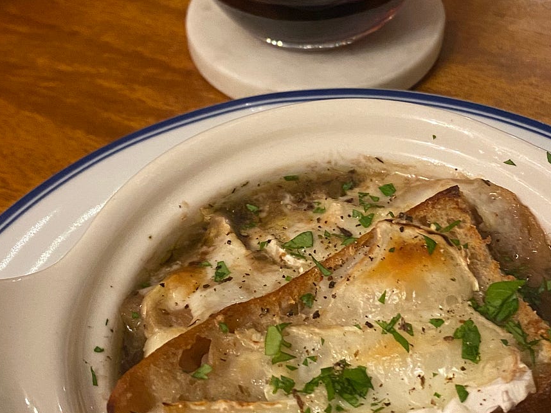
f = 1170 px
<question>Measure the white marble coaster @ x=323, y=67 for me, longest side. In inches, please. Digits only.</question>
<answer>3.3</answer>
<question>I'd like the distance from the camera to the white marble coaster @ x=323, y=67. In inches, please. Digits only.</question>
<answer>15.4</answer>
